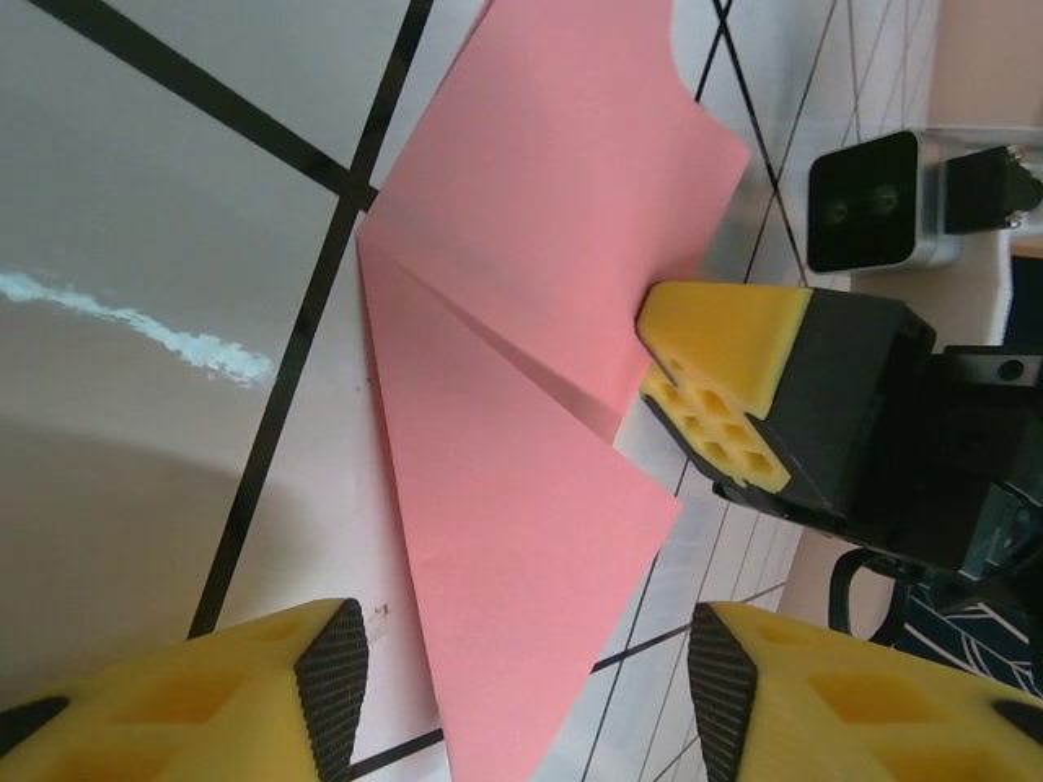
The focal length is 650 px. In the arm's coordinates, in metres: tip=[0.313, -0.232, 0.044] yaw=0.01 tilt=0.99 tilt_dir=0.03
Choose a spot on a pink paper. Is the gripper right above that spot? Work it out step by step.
Pink paper: pixel (468, 452)
Going straight down, the gripper lands at: (359, 545)
Gap right in the image ≈ 0.026 m
Gap up in the image ≈ 0.007 m
Image right, in the arm's axes = (cos(yaw), sin(yaw)) = (cos(0.01), sin(0.01)) = (1.000, 0.010)
Image up, in the arm's axes = (-sin(yaw), cos(yaw)) = (-0.010, 1.000)
Move = gap right × image right + gap up × image up = 0.026 × (1.000, 0.010) + 0.007 × (-0.010, 1.000) = (0.026, 0.007) m
New position = tip + move = (0.313, -0.232) + (0.026, 0.007) = (0.339, -0.225) m
Distance to move = √(0.026² + 0.007²) = 0.027 m
Lined up (within 0.02 m)? 0.027 ≥ 0.02, so no
